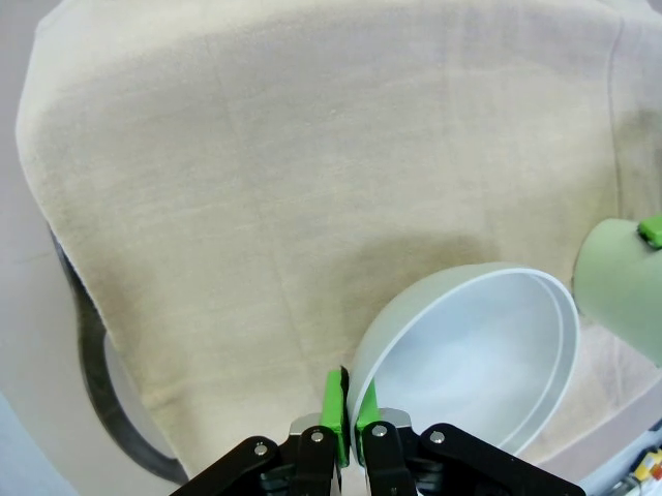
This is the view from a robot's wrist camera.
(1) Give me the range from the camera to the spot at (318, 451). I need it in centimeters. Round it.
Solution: ~9cm
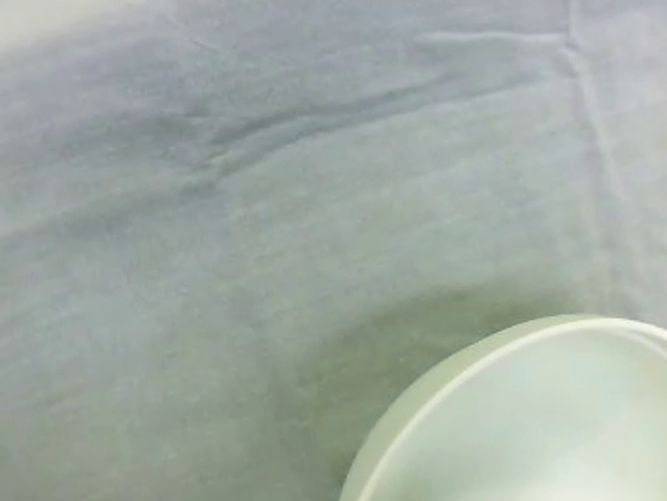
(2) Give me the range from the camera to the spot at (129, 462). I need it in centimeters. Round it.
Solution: ~16cm
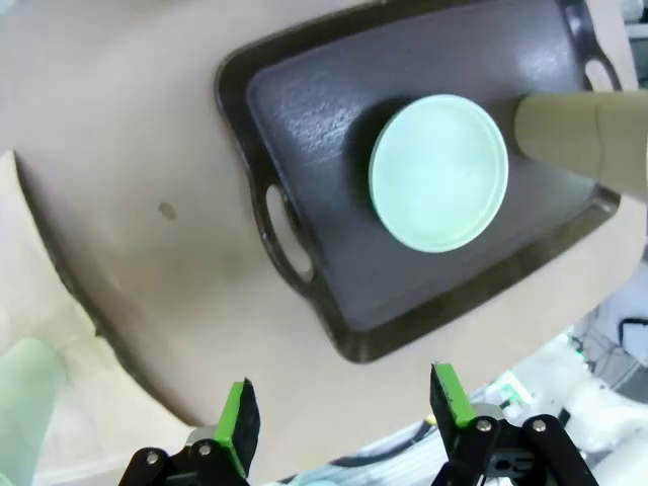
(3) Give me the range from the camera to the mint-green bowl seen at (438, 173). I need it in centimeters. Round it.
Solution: ~28cm
